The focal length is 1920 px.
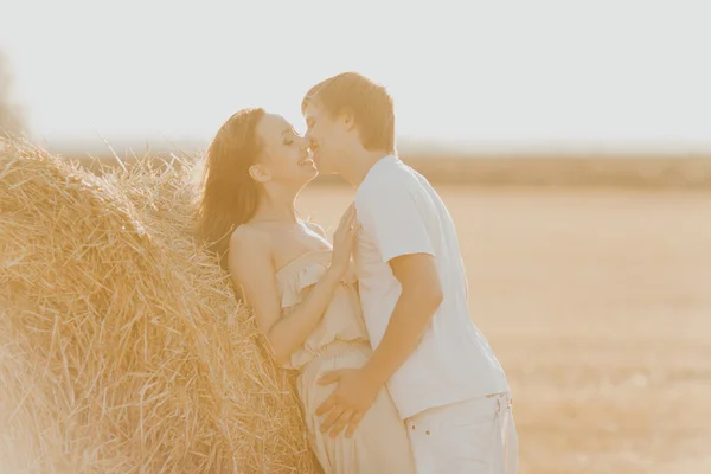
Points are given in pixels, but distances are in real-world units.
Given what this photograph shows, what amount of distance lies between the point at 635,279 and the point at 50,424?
18.1 m

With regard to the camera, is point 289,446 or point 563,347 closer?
point 289,446

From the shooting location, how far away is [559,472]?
1015 centimetres

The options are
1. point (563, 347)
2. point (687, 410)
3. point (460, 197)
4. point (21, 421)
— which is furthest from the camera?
point (460, 197)

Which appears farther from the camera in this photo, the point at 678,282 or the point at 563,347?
the point at 678,282

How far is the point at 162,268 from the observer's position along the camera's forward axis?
645 centimetres

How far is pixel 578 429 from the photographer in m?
11.8

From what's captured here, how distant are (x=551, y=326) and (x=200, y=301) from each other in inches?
457

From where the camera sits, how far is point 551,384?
547 inches

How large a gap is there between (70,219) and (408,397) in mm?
1269

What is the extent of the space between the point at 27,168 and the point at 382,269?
50.1 inches

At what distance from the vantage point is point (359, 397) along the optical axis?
652cm

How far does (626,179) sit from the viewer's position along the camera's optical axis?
194 feet

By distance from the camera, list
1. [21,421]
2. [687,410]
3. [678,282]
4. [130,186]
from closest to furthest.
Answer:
[21,421] < [130,186] < [687,410] < [678,282]

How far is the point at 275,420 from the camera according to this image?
274 inches

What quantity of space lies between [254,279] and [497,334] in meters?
10.4

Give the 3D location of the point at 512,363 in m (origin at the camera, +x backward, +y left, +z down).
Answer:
(-15.13, -1.24, 0.99)

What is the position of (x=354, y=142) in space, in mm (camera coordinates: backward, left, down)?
(-6767, 2, -332)

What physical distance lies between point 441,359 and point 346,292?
718 mm

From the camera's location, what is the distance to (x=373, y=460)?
22.0ft

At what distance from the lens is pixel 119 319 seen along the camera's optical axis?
629 centimetres

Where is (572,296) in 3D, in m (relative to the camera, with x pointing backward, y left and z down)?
(-21.27, -2.41, 0.66)

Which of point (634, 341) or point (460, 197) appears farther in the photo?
point (460, 197)
